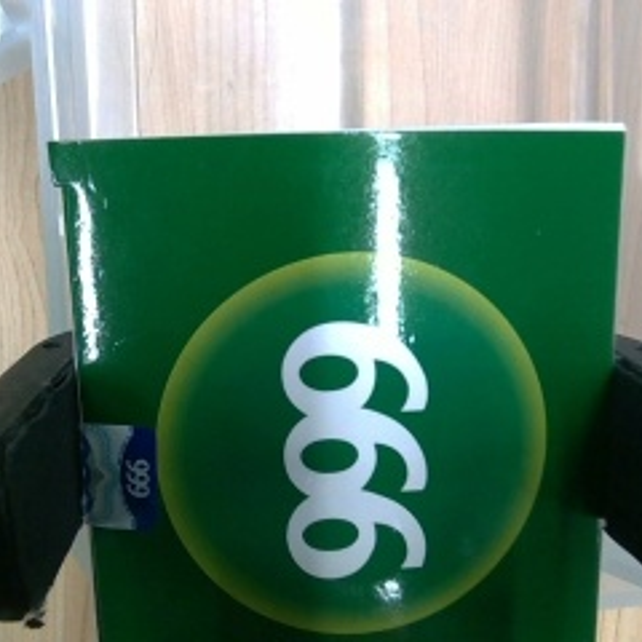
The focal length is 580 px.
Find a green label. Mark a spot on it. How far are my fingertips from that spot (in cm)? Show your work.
Where the fingertips would meet: at (330, 365), depth ~ 11.2 cm
Green label: at (351, 429), depth ~ 7.9 cm
Ahead = object depth - fingertip depth = 7.9 - 11.2 = -3.3 cm
Right of the fingertips ~ 0.0 cm
Down from the fingertips ~ 0.6 cm
Distance = sqrt(ahead**2 + right**2 + down**2) = sqrt((-3.3)**2 + 0.0**2 + 0.6**2) = 3.4 cm
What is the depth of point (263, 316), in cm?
7.8
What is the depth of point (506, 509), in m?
0.082
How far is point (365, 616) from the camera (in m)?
0.082
